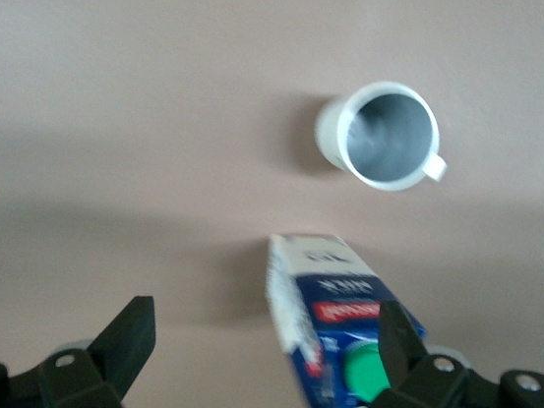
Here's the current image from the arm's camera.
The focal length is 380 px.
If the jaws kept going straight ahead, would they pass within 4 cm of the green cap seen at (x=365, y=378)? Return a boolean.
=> False
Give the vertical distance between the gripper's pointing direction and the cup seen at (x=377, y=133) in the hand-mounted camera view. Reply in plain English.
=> 8.6 cm up in the tool frame.
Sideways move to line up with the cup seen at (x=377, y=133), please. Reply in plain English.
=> It's 9.9 cm to the right.
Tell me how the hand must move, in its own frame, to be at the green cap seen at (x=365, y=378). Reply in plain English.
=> Shift 5.2 cm to the right, 5.4 cm down and 4.3 cm forward.
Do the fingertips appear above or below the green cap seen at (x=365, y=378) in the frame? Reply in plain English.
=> In the frame, the fingertips are above the green cap seen at (x=365, y=378).
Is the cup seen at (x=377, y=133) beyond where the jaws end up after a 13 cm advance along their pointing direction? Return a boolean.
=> True
